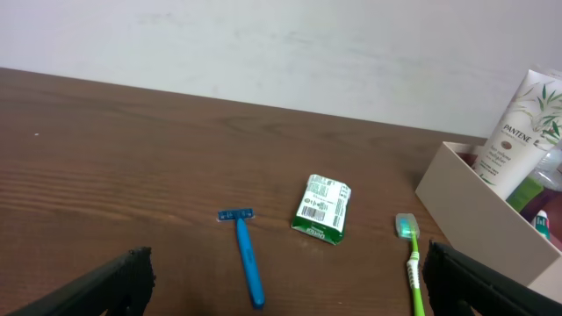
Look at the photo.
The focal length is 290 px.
Q1. Quick one: depth of the green-white toothbrush at pixel x=407, y=224, in cm? Leave out the unit.
A1. 35.6

Q2. Is the gripper currently to the right of the green-white toothbrush at pixel x=407, y=224, so that it must move left? (yes/no)
A2. No

Q3. Tell me the gap between the fingertips and the tube at pixel x=525, y=135. In cm, please. Leave out the unit.
A3. 33.4

